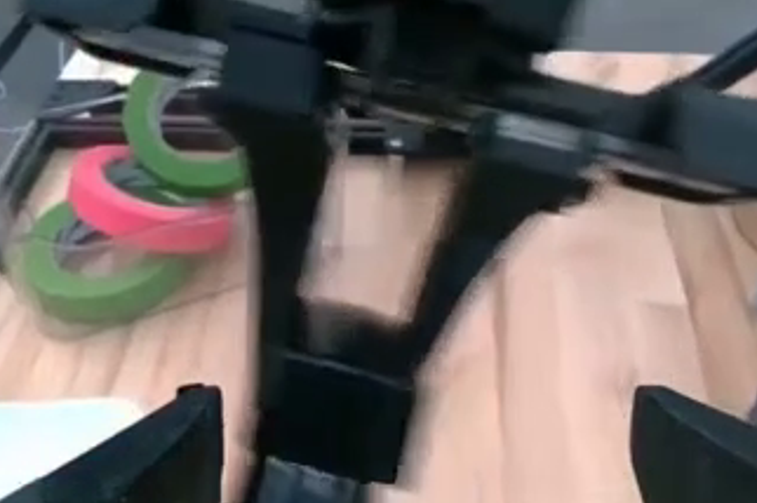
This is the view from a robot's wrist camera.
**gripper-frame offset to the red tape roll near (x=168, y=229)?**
14.9 cm left, 8.3 cm down, 41.4 cm forward

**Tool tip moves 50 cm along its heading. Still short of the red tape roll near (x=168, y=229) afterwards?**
no

